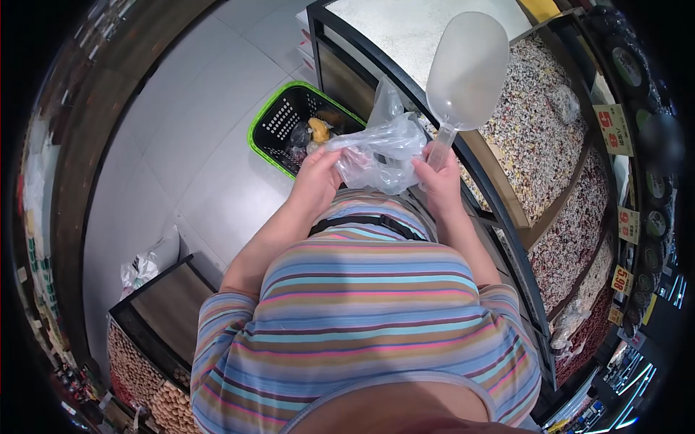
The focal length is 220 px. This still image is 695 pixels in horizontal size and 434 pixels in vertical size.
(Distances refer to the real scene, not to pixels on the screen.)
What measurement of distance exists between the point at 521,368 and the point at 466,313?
9.8 centimetres

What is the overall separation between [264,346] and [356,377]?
0.281 feet

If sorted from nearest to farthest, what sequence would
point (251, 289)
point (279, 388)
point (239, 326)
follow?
point (279, 388) < point (239, 326) < point (251, 289)

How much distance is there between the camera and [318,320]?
18.9 centimetres

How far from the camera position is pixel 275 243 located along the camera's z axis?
1.021ft

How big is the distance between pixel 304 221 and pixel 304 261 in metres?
0.10

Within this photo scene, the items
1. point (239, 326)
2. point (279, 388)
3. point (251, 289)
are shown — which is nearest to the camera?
point (279, 388)

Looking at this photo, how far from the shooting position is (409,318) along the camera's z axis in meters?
0.19

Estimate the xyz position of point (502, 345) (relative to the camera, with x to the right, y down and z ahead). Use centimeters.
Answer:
(15.4, 12.3, 16.3)

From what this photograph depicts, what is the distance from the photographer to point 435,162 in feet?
1.01

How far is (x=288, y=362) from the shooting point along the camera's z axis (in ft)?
0.50

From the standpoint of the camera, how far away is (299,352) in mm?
161

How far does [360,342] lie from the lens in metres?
0.17

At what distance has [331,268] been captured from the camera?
22.7 centimetres

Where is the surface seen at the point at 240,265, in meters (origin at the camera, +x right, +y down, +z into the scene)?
(-0.175, 0.064, 0.318)

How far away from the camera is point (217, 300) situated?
0.26 metres

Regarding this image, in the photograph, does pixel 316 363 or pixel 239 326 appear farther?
pixel 239 326

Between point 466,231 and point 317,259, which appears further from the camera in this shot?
point 466,231

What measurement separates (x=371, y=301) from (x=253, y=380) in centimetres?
13.5

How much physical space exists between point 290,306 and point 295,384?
0.268 ft

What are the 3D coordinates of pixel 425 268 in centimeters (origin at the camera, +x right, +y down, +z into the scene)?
(8.1, 4.8, 23.2)

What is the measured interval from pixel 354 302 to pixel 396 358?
70mm
